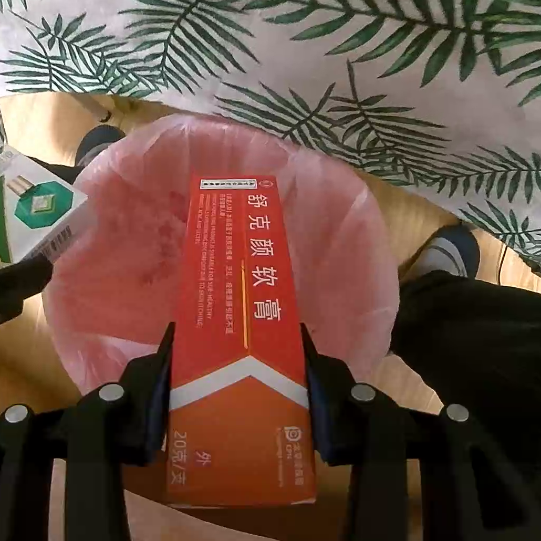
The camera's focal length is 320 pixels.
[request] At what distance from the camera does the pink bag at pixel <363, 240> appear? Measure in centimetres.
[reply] 24.9 cm
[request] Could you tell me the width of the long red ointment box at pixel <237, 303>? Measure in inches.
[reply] 1.6 in
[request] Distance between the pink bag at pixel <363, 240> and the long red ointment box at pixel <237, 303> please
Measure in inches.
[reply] 7.1 in
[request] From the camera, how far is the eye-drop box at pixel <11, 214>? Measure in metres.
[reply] 0.124 m
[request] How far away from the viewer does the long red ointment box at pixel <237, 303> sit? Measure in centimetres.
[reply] 10.7 cm
